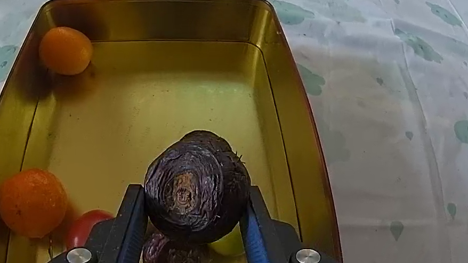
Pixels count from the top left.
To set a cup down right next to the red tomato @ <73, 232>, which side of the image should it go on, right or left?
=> Left.
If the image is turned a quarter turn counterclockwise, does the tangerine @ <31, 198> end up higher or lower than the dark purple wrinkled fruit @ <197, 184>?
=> Lower.
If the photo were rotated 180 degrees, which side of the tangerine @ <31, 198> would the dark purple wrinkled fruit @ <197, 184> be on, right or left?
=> Left.
